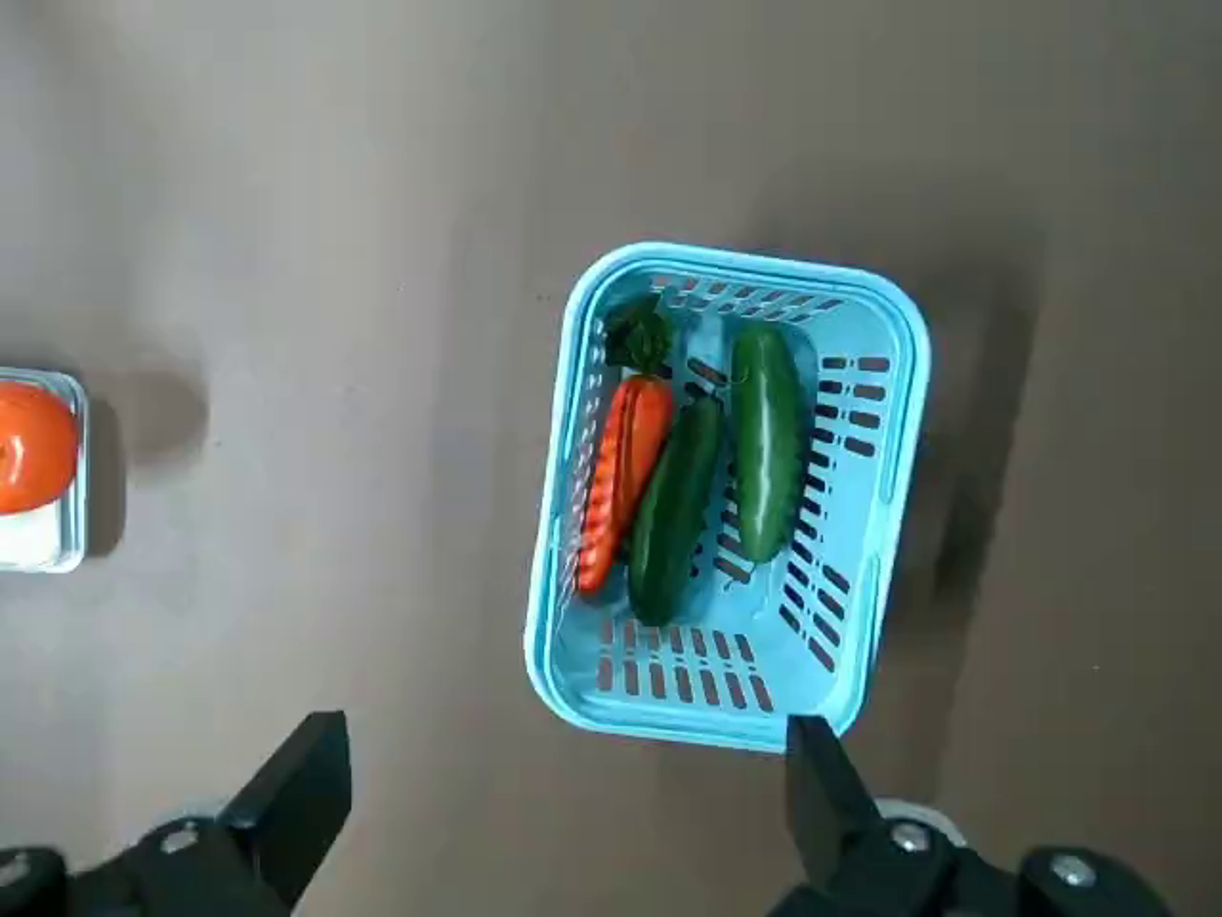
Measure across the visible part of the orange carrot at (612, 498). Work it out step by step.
Physical span ≈ 16.9 cm
Opposite edges: (581, 592), (654, 375)
Span in the image = √((654 - 581)² + (592 - 375)²) = 229 px
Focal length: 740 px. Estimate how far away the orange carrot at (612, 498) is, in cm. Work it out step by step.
Depth = focal length × physical span / span in the image = 740 × 16.9 / 229 = 54.6 cm
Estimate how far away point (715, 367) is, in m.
0.545
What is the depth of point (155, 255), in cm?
53.1
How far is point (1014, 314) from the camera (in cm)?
54.5
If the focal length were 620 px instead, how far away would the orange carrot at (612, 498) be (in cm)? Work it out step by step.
Depth = focal length × physical span / span in the image = 620 × 16.9 / 229 = 45.8 cm
